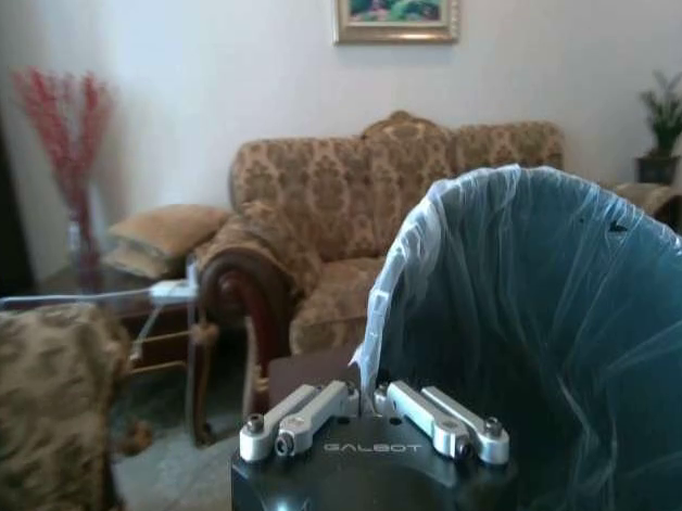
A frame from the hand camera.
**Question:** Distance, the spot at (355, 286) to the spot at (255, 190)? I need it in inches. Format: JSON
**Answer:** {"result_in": 28.3}

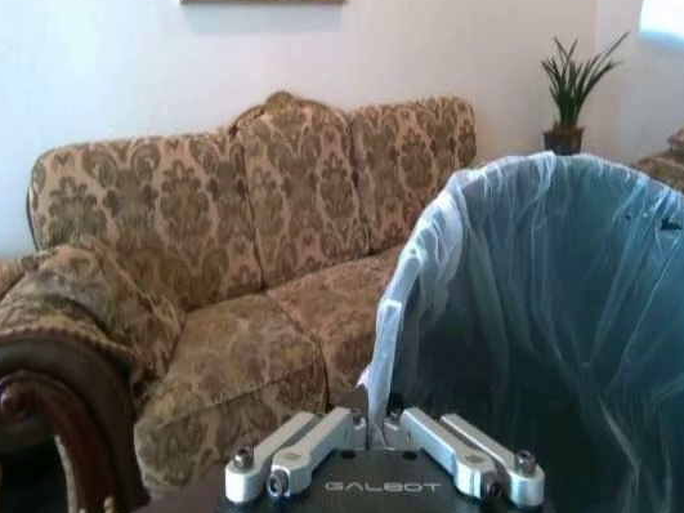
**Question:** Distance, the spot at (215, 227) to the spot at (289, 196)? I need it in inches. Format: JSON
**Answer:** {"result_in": 13.2}

